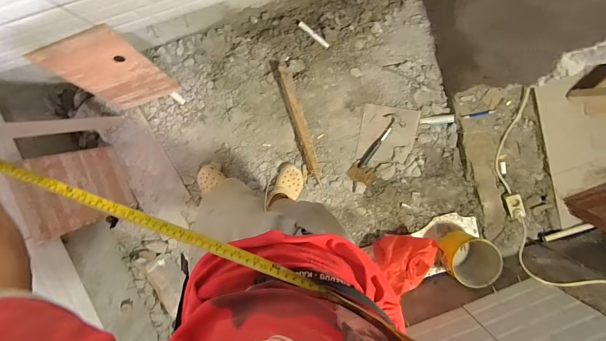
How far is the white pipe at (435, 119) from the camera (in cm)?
135.9
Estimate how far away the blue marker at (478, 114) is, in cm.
133.4
